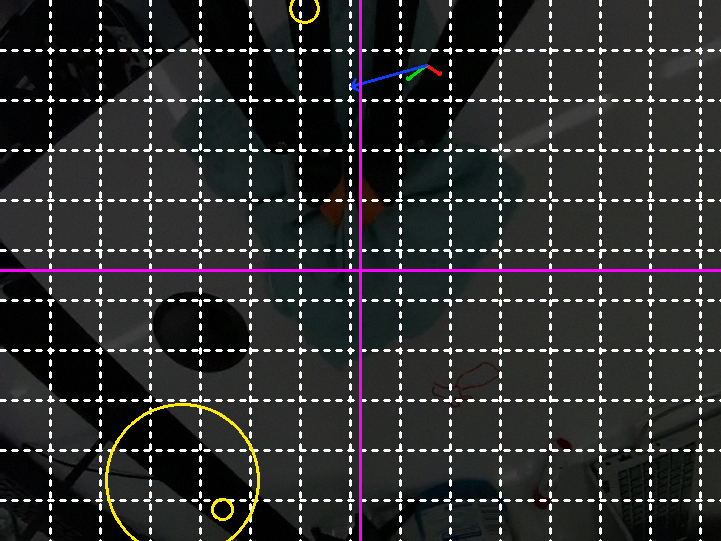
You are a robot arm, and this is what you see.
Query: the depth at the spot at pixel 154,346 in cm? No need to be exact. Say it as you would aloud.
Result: twenty-six centimetres
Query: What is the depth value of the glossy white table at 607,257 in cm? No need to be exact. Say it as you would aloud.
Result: twenty-three centimetres
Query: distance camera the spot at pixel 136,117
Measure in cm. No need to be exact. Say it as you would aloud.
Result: nineteen centimetres
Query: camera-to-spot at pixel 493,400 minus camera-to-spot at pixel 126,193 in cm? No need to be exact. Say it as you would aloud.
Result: eight centimetres
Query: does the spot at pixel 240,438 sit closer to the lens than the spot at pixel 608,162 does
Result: no
